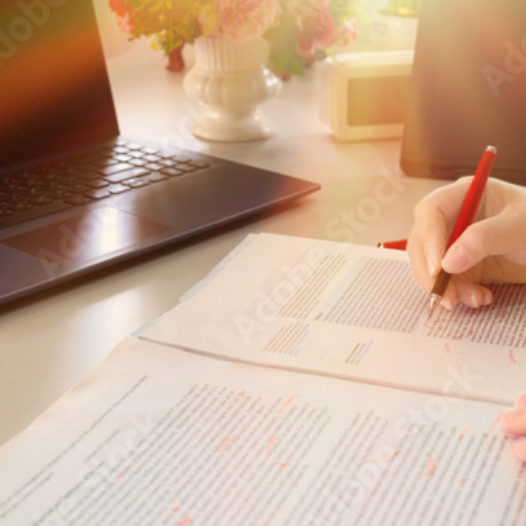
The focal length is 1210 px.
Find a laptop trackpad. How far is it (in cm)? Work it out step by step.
Pixel: (85, 236)
Edge pixels: (0, 242), (168, 227)
Size in pixels = √((168 − 0)² + (242 − 227)²) = 169 px
Physical size ≈ 10.7 cm
Depth = focal length × physical size / size in pixels = 1210 × 10.7 / 169 = 76.6 cm
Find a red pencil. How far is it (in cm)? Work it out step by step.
Pixel: (465, 219)
Edge pixels: (429, 316), (492, 147)
Size in pixels = √((492 − 429)² + (316 − 147)²) = 180 px
Physical size ≈ 10.9 cm
Depth = focal length × physical size / size in pixels = 1210 × 10.9 / 180 = 73.3 cm
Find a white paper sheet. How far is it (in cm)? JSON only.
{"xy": [395, 323], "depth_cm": 68.2}
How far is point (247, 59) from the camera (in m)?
1.000
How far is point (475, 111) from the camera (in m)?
0.901
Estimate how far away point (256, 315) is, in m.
0.687
